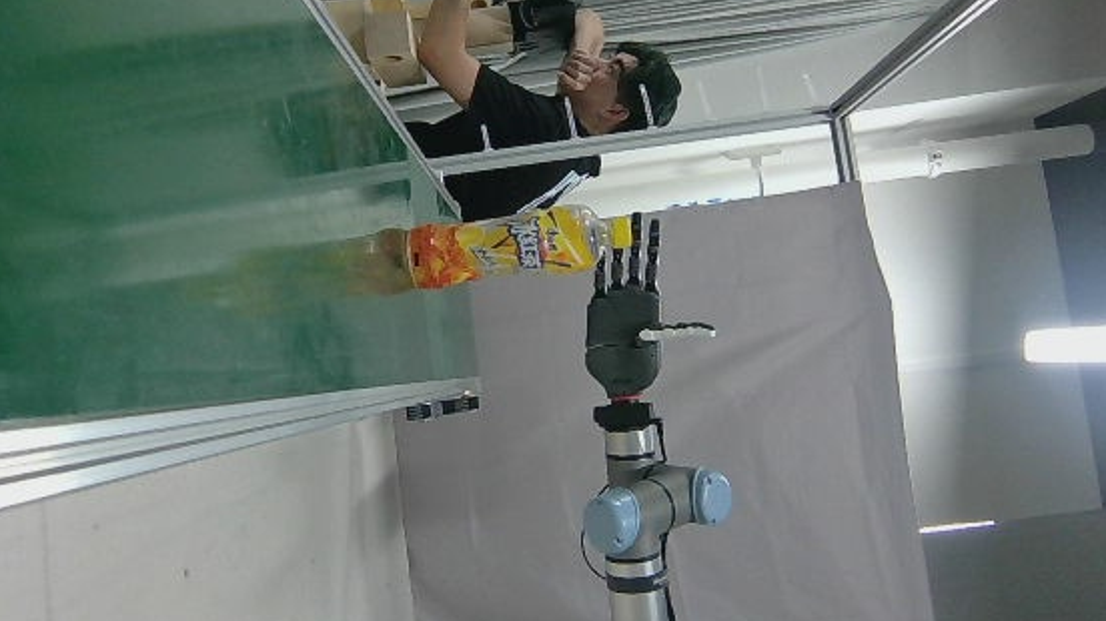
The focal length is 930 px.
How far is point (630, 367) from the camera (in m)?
1.338
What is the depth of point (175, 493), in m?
0.775
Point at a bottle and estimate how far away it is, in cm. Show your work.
Location: (447, 251)
Edge pixels: (515, 216), (522, 272)
Span in the image = √((522 - 515)² + (272 - 216)²) = 56 px
Physical span ≈ 6.1 cm
Distance = focal length × physical span / span in the image = 930 × 6.1 / 56 = 101.3 cm
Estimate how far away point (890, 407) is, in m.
1.667
